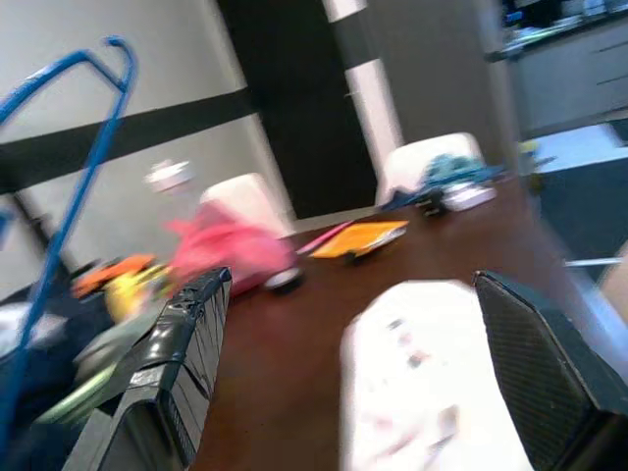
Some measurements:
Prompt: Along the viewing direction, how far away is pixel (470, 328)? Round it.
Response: The camera is 30 cm from pixel (470, 328).

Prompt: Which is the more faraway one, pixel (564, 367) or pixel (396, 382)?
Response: Pixel (396, 382).

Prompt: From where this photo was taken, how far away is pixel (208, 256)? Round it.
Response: I'd say 63 cm.

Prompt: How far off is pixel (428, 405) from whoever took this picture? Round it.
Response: 23 cm.

